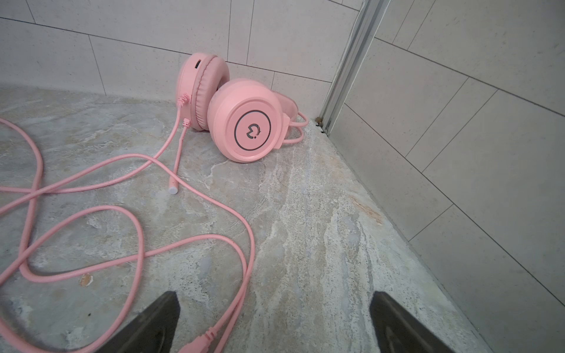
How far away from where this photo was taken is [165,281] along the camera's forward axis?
6.51 inches

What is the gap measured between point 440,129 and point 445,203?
0.099 meters

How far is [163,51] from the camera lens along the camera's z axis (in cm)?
34.6

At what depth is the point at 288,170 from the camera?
12.13 inches

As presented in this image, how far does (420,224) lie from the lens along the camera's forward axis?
31.2 cm

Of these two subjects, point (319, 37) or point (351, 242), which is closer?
point (351, 242)

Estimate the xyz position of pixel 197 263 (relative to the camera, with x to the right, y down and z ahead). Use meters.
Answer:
(-0.068, 0.062, 0.181)

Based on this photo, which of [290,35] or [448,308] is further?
[290,35]

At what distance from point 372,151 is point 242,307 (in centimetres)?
36.2

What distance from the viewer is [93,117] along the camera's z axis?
0.942ft

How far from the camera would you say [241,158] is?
10.76 inches

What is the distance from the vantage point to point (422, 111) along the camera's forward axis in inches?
12.16

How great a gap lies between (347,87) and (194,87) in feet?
1.120

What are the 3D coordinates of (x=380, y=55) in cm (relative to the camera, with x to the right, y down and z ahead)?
(20.3, -23.7, 37.2)

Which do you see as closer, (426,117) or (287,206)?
(287,206)

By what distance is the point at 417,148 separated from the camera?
31.6 centimetres

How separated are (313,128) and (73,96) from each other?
0.418m
